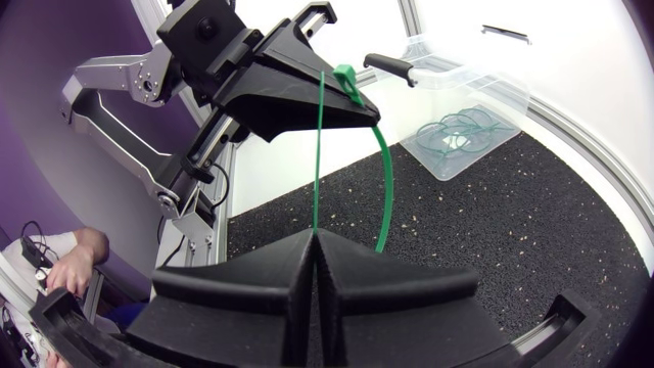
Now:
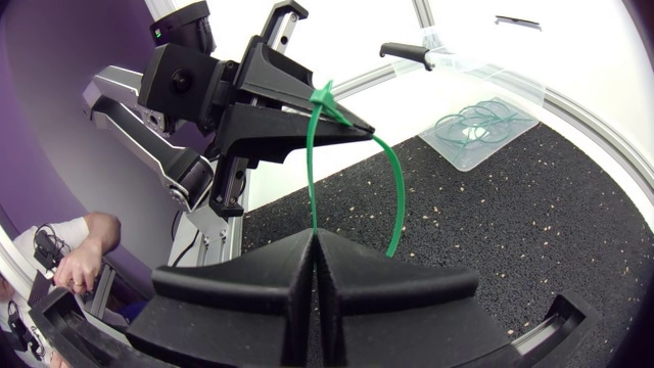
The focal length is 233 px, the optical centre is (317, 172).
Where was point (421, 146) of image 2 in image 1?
[402, 154]
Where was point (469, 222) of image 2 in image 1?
[446, 231]
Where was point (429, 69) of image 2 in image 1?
[412, 85]
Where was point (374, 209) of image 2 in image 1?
[355, 217]
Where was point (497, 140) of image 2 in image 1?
[478, 149]
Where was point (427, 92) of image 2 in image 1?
[409, 104]
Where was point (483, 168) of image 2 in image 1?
[463, 177]
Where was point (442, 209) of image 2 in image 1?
[421, 218]
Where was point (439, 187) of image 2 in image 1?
[419, 196]
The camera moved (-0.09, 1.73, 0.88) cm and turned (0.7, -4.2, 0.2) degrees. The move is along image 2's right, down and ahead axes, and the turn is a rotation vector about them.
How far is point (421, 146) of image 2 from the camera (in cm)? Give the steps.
Same point in image 1: (402, 154)
Lens distortion: too large to triangulate
Depth ≈ 36.8 cm
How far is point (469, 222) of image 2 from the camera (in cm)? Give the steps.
Same point in image 1: (446, 231)
Lens distortion: too large to triangulate
Depth ≈ 23.2 cm
